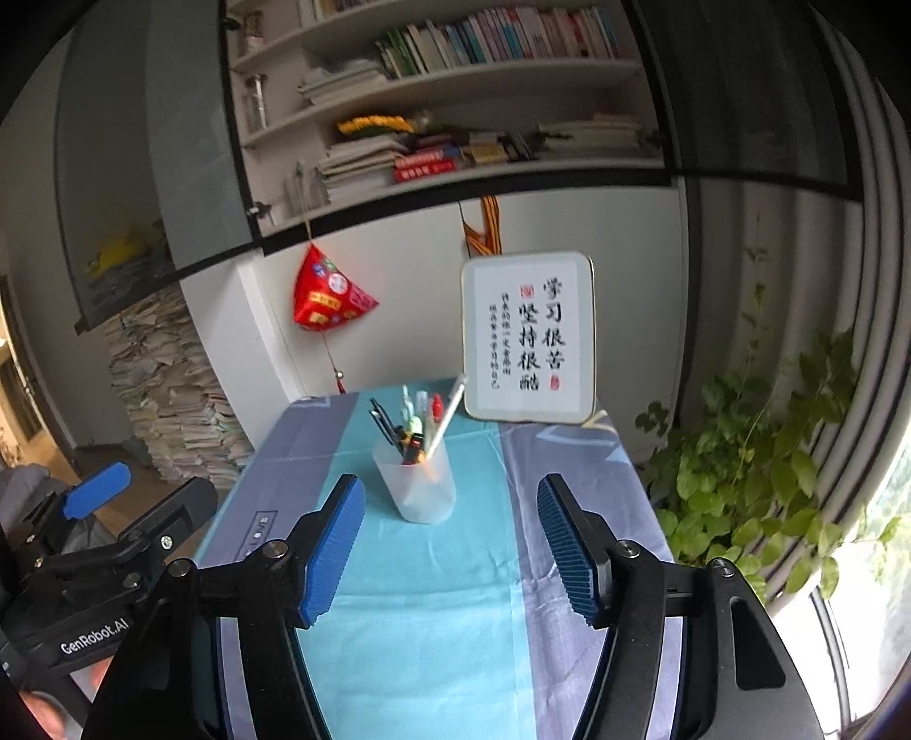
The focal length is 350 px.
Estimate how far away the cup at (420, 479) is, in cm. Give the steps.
Physical size ≈ 7.0 cm
Edge pixels: (387, 487), (451, 472)
Apparent size = sqrt((451 - 387)^2 + (487 - 472)^2) = 66 px
Depth = focal length * physical size / apparent size = 350 * 7.0 / 66 = 37.1 cm
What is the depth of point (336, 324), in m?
0.755
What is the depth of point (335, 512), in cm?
9.4
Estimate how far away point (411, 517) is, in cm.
37.7
